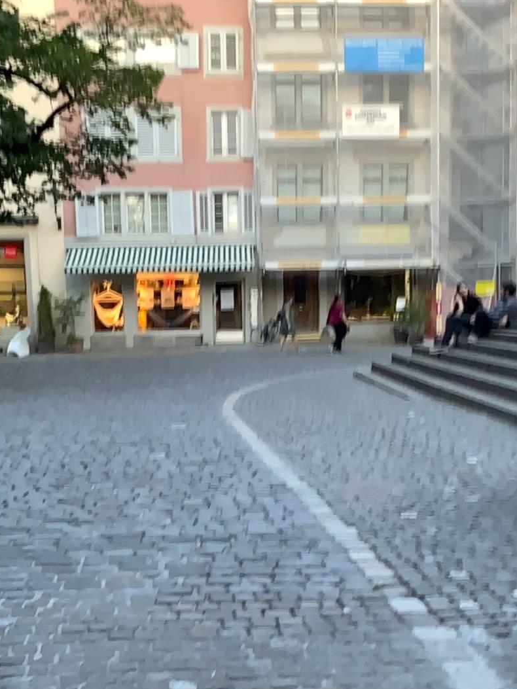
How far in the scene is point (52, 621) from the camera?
12.9ft

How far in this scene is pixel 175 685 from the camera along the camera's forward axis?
10.9 ft

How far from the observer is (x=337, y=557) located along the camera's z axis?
15.8ft

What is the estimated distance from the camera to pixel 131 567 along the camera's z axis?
15.3ft

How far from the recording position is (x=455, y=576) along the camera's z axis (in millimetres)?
4487

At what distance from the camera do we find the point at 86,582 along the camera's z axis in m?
4.45
